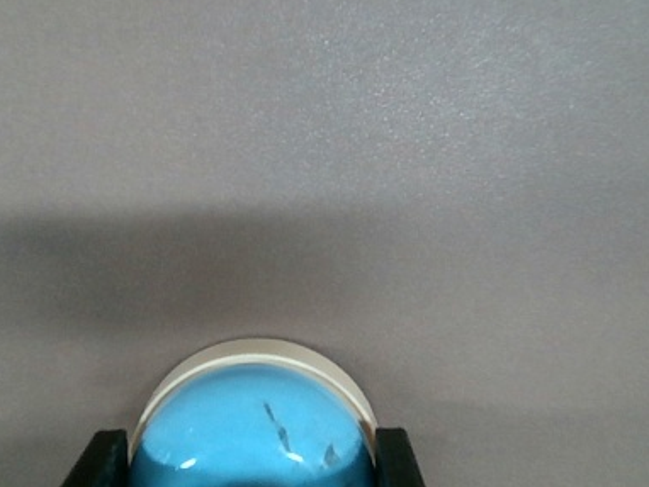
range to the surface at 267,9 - 15.7 centimeters
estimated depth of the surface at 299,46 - 15.9 centimeters
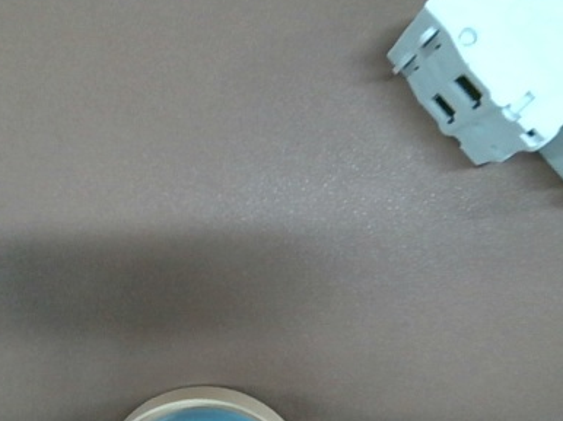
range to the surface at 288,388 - 15.9 centimeters
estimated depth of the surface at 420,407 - 16.2 centimeters
